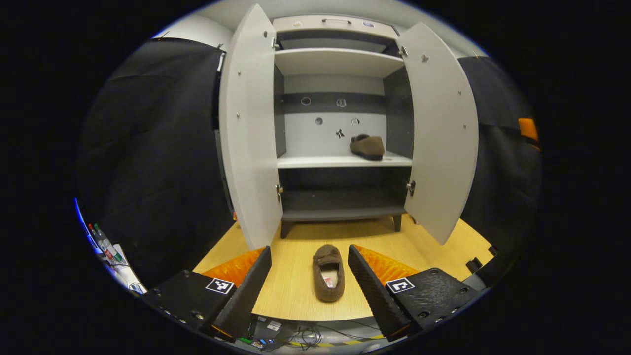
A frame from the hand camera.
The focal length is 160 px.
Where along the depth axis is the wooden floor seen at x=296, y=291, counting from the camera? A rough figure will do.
0.32 meters
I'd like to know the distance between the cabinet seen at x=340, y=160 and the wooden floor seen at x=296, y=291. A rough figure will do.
0.46 meters
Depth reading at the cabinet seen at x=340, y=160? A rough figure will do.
0.49 meters
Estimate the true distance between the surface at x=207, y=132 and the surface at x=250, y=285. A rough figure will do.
1.06 meters
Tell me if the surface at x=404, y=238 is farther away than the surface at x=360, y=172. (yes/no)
no
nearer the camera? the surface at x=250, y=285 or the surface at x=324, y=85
the surface at x=250, y=285
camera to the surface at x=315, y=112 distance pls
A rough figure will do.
0.67 meters
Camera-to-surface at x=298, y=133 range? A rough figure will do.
0.70 meters
